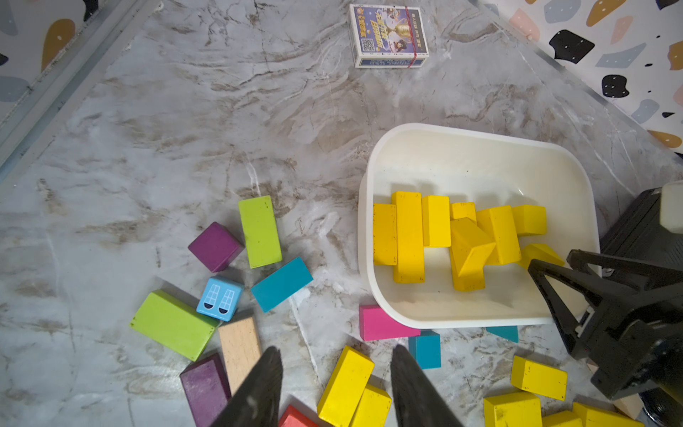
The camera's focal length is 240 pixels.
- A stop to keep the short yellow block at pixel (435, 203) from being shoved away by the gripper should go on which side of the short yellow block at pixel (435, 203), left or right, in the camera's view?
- right
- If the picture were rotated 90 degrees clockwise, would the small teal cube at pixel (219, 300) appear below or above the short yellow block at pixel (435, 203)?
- above
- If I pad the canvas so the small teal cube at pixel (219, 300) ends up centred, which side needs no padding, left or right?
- right
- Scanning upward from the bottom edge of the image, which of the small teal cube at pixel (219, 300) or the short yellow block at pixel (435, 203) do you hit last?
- the short yellow block
